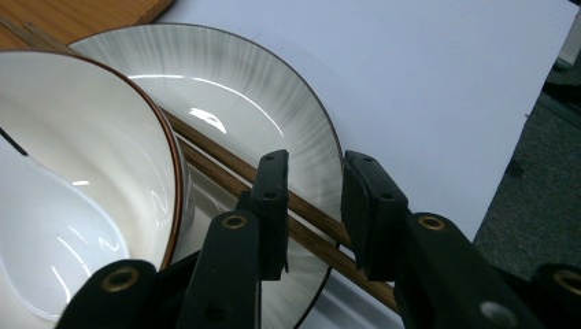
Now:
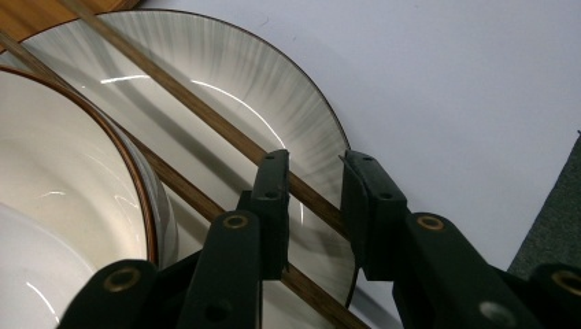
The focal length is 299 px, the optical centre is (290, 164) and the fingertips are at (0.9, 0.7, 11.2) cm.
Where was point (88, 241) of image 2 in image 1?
[121, 223]
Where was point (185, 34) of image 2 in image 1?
[191, 42]
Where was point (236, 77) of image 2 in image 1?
[234, 75]
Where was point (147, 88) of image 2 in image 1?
[158, 86]
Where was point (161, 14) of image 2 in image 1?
[171, 27]
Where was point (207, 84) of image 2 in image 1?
[210, 81]
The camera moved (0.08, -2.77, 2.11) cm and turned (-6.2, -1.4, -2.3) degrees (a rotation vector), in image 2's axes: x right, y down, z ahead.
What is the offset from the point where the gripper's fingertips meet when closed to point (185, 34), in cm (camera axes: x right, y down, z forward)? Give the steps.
In image 1: (191, 42)
Lens distortion: small
Corrected for the turn = (191, 42) rotated by (6.2, 1.4, 2.3) degrees = (200, 0)
Shift in y = 0 - 34 = -34 px
Pixels from centre = 0 - 164 = -164 px
Depth = (focal length · move down - pixels from centre · move ahead) / shift = (299 · (-2.77) - (-164) · 2.11) / (-34) = (-828.23 - (-346.04)) / (-34) = -482.19 / (-34) = 14.2 cm
Right of the camera = (x - centre x) · depth / focal length = (185 - 290) · 14.2 / 299 = -5.0 cm
Down from the camera = (y - centre y) · depth / focal length = (34 - 164) · 14.2 / 299 = -6.2 cm
Offset = (right, down, depth) - fingertips = (-5.0, -6.2, 14.2) - (0.9, 0.7, 11.2) = (-5.9, -6.9, 3.0) cm
Between the fingers? no
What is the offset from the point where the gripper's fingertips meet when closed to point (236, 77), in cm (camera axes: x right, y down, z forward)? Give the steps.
In image 1: (234, 75)
Lens distortion: small
Corrected for the turn = (234, 75) rotated by (6.2, 1.4, 2.3) degrees = (244, 37)
Shift in y = 37 - 77 = -40 px
Pixels from centre = 37 - 164 = -127 px
Depth = (focal length · move down - pixels from centre · move ahead) / shift = (299 · (-2.77) - (-127) · 2.11) / (-40) = (-828.23 - (-267.97)) / (-40) = -560.26 / (-40) = 14.0 cm
Right of the camera = (x - centre x) · depth / focal length = (236 - 290) · 14.0 / 299 = -2.5 cm
Down from the camera = (y - centre y) · depth / focal length = (77 - 164) · 14.0 / 299 = -4.1 cm
Offset = (right, down, depth) - fingertips = (-2.5, -4.1, 14.0) - (0.9, 0.7, 11.2) = (-3.4, -4.8, 2.8) cm
Between the fingers? no
